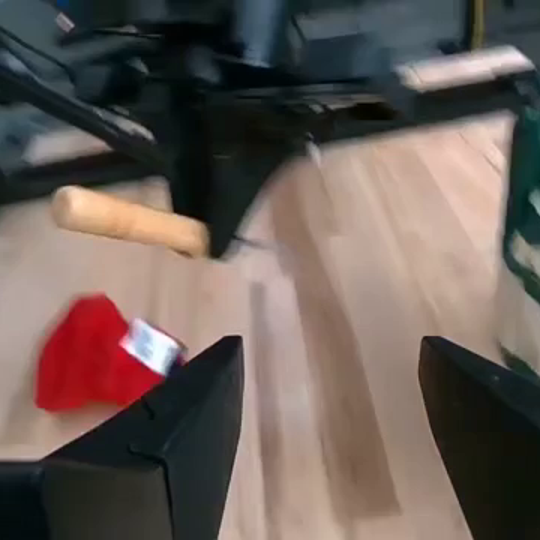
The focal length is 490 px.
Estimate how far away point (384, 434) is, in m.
0.352
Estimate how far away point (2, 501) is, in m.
0.035
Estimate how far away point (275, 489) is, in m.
0.335
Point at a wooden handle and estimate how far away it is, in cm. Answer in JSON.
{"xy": [90, 212], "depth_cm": 18.8}
